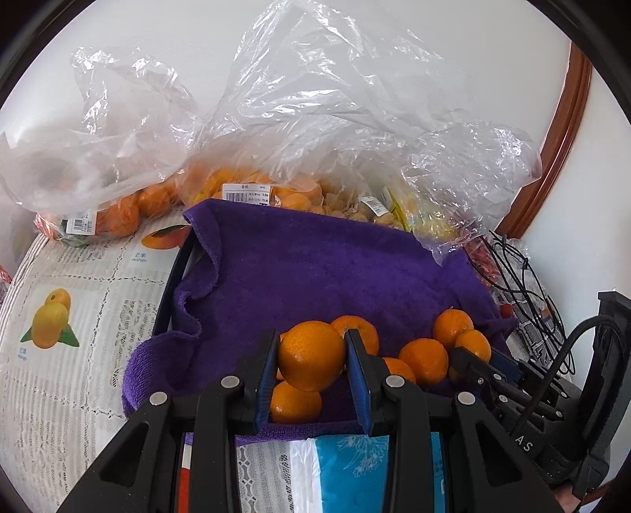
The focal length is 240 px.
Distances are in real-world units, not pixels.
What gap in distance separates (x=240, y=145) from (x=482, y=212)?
0.755ft

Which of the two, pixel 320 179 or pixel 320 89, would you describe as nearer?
pixel 320 89

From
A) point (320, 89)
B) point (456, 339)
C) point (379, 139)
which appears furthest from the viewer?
point (379, 139)

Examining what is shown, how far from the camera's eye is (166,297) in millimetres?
146

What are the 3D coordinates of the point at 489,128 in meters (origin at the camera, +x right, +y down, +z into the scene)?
(0.143, -0.117, 0.128)

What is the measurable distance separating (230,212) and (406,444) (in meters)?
0.234

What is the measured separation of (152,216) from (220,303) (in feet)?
0.489

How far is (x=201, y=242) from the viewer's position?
0.639ft

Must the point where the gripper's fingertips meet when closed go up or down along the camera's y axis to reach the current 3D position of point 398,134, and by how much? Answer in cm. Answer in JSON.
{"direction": "up", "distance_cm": 10.5}

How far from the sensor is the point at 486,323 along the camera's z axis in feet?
0.727

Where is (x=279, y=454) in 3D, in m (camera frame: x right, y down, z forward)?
(-0.021, 0.119, 0.127)

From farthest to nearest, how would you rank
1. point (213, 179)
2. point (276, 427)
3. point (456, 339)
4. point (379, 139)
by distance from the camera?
point (213, 179) > point (379, 139) > point (456, 339) > point (276, 427)

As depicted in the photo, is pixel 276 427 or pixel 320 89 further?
pixel 276 427

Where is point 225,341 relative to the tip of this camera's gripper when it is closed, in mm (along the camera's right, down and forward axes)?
(-64, 16, 39)

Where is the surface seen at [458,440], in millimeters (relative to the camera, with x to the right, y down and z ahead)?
(44, 49, 50)

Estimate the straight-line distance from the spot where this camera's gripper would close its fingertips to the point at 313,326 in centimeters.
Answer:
2.6

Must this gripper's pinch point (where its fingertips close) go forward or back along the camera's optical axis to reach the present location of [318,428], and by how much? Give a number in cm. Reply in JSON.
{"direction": "back", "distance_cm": 1.9}

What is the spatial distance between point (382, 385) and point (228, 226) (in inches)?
8.23

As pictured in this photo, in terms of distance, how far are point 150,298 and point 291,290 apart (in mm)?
128

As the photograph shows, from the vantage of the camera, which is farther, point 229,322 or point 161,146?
point 229,322

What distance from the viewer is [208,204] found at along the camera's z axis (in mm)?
218

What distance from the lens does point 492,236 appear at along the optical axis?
1.206 feet

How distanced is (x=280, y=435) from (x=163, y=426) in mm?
74

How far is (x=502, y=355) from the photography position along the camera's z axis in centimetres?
15.4

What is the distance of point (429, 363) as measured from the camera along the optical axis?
0.157m

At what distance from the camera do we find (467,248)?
317 millimetres

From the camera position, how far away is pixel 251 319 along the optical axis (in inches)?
7.41
